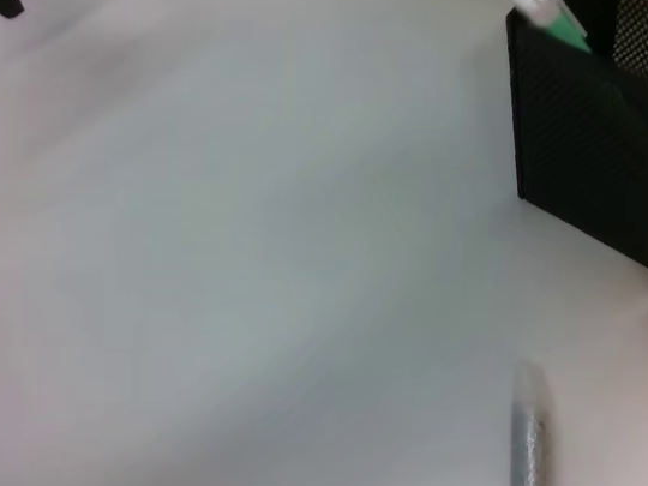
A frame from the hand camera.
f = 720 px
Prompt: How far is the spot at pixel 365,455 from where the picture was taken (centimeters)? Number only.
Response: 28.9

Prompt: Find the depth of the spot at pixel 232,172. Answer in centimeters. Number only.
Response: 38.2

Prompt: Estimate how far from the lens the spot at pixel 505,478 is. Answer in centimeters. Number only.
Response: 27.1

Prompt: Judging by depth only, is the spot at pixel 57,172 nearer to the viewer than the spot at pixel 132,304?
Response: No

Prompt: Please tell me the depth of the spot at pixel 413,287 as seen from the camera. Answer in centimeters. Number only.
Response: 32.0

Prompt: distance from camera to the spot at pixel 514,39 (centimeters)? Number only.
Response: 24.2

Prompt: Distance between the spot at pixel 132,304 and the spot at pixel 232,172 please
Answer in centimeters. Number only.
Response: 8.4

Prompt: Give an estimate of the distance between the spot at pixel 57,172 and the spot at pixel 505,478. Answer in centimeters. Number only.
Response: 29.1

